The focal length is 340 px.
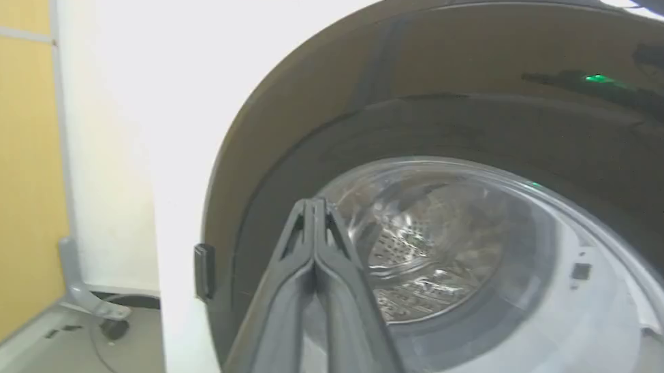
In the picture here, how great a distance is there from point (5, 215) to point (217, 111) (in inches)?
29.79

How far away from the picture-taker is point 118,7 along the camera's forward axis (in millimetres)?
792

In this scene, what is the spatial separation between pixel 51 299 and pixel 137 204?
1.135ft

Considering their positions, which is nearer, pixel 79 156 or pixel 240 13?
pixel 240 13

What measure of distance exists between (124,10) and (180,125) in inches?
26.91

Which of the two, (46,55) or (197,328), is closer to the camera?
(197,328)

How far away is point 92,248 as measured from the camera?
96.7cm

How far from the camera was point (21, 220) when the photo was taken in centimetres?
76.5

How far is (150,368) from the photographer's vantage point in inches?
31.64

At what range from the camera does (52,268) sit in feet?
2.857

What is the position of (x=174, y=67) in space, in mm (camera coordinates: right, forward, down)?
(-157, 328, -119)

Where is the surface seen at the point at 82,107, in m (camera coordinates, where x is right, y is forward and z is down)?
(-0.664, 0.857, -0.210)

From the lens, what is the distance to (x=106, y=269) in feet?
3.241

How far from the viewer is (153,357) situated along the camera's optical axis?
84.2cm

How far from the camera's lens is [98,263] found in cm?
98.2

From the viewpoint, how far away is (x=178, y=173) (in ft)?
1.161

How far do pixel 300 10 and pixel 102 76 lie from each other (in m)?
0.774

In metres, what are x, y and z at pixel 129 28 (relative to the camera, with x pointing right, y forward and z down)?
(-0.507, 0.807, -0.396)

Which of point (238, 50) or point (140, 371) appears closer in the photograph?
point (238, 50)

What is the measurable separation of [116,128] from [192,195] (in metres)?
0.689

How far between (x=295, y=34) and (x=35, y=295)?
0.991m
